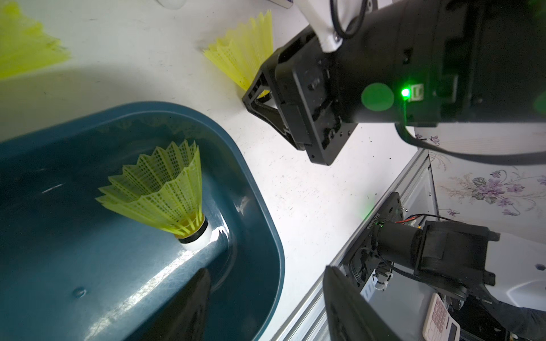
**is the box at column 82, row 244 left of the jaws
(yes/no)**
Yes

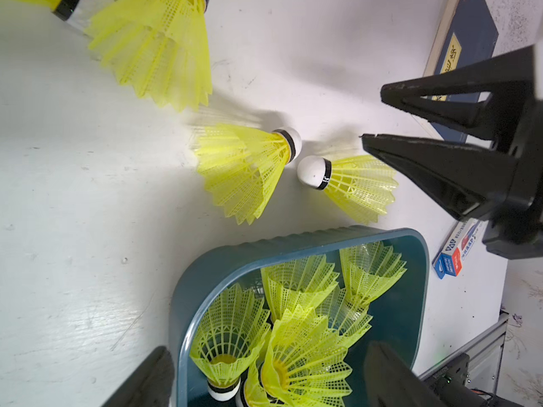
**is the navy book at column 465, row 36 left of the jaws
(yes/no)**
No

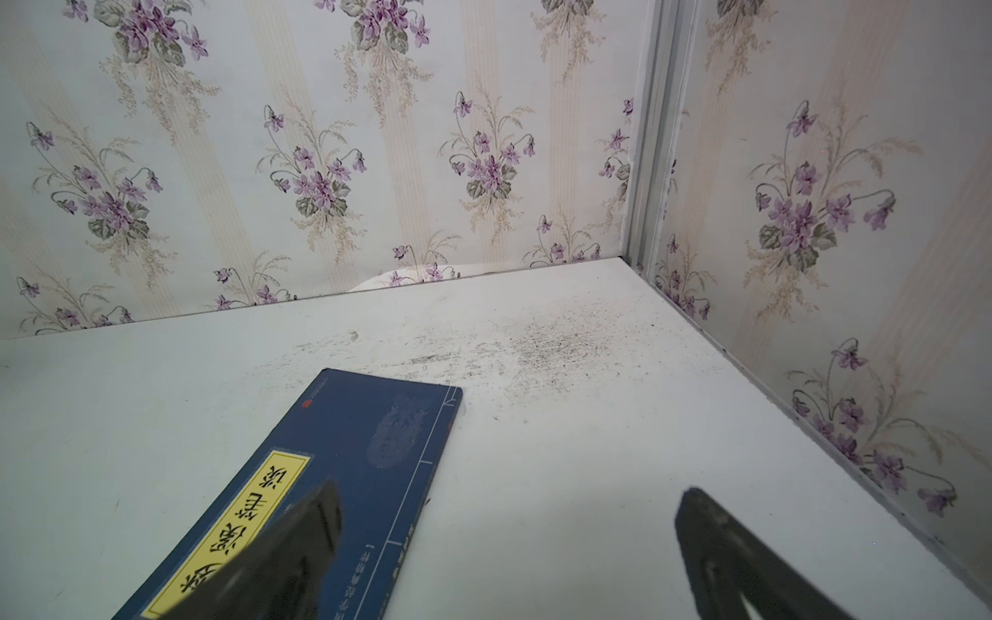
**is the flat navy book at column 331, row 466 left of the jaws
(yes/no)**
Yes

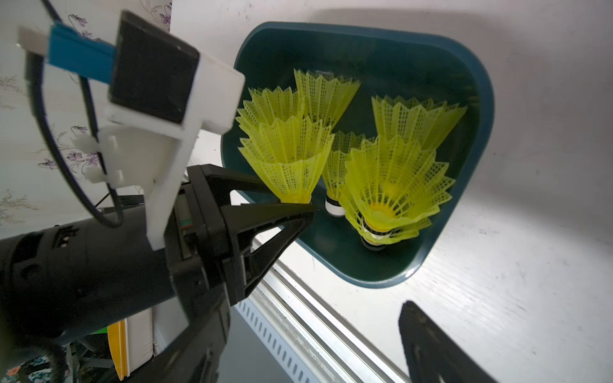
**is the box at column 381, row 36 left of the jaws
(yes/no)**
No

